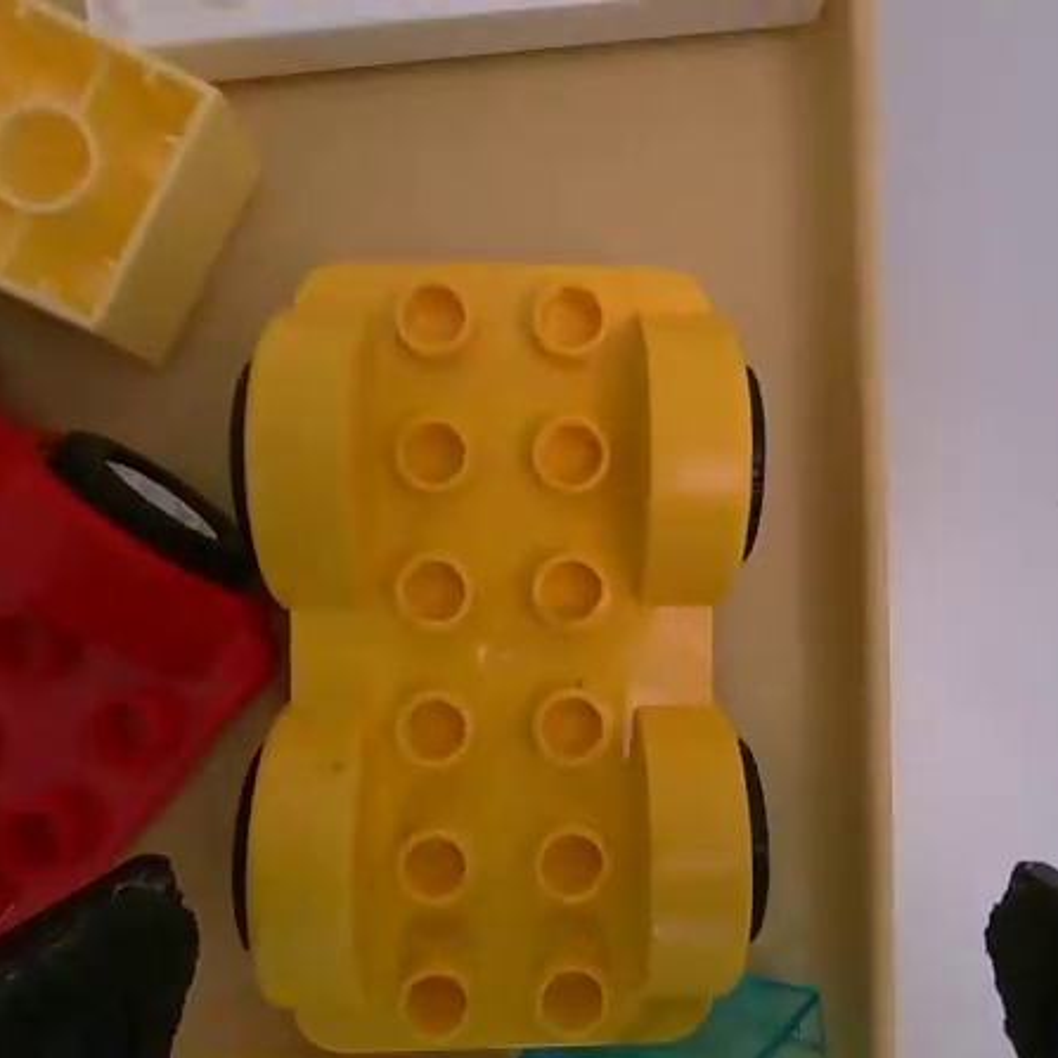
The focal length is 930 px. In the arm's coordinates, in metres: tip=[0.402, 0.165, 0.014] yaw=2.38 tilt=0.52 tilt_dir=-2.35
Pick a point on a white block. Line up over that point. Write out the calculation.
White block: at (214, 36)
Where the gripper would land: (586, 878)
Error right in the picture ~ -0.047 m
Error up in the picture ~ 0.106 m
Picture right, in the arm's axes = (cos(yaw), sin(yaw)) = (cos(2.38), sin(2.38)) = (-0.724, 0.690)
Picture up, in the arm's axes = (-sin(yaw), cos(yaw)) = (-0.690, -0.724)
Move = error right * picture right + error up * picture up = -0.047 * (-0.724, 0.690) + 0.106 * (-0.690, -0.724) = (-0.039, -0.109) m
Target = tip + move = (0.402, 0.165) + (-0.039, -0.109) = (0.363, 0.056) m
Length of the move = sqrt((-0.039)**2 + (-0.109)**2) = 0.116 m
Lined up to begin with (within 0.02 m)? 0.116 >= 0.02, so no
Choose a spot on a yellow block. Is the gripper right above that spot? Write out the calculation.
Yellow block: at (498, 460)
Where the gripper would land: (586, 878)
Error right in the picture ~ -0.009 m
Error up in the picture ~ 0.049 m
Picture right, in the arm's axes = (cos(yaw), sin(yaw)) = (cos(2.38), sin(2.38)) = (-0.724, 0.690)
Picture up, in the arm's axes = (-sin(yaw), cos(yaw)) = (-0.690, -0.724)
Move = error right * picture right + error up * picture up = -0.009 * (-0.724, 0.690) + 0.049 * (-0.690, -0.724) = (-0.027, -0.042) m
Target = tip + move = (0.402, 0.165) + (-0.027, -0.042) = (0.375, 0.123) m
Length of the move = sqrt((-0.027)**2 + (-0.042)**2) = 0.050 m
Lined up (within 0.02 m)? 0.050 >= 0.02, so no
